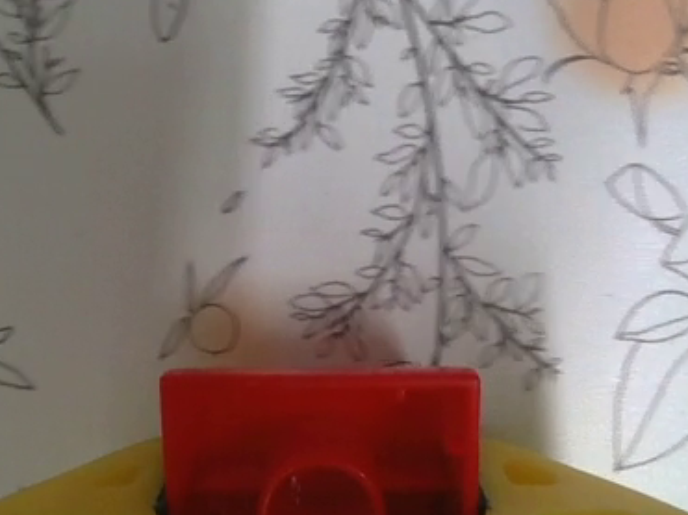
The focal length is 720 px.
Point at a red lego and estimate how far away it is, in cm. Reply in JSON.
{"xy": [323, 491], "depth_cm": 7.0}
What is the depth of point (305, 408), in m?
0.072
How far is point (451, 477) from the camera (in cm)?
7.3
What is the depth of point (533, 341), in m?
0.094
